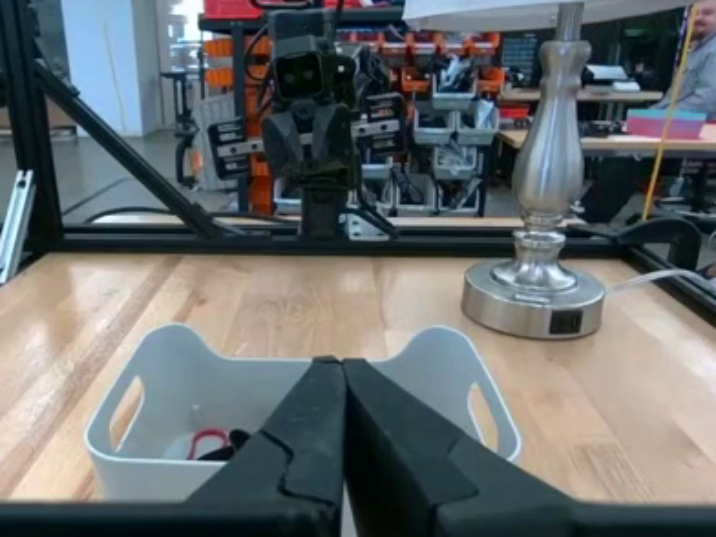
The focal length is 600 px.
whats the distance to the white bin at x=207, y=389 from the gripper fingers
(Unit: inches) ~10.5 in
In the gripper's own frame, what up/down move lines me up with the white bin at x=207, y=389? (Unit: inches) down: 5.4 in
